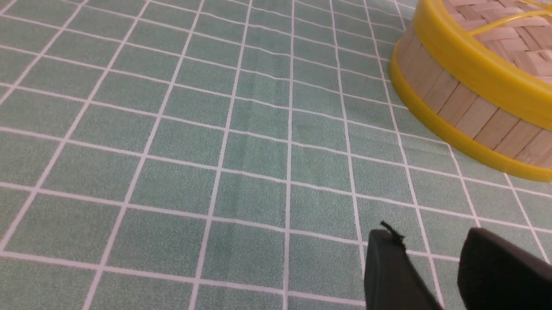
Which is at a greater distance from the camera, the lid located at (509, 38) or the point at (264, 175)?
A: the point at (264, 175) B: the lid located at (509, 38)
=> B
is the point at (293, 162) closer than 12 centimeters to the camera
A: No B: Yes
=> A
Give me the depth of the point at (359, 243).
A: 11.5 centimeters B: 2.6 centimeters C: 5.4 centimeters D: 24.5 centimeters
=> D
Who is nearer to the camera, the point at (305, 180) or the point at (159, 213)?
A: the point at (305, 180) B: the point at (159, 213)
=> B
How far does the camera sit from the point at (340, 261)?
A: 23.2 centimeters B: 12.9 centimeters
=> A
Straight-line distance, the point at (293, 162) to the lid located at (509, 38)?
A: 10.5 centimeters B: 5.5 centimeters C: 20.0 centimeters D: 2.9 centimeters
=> C
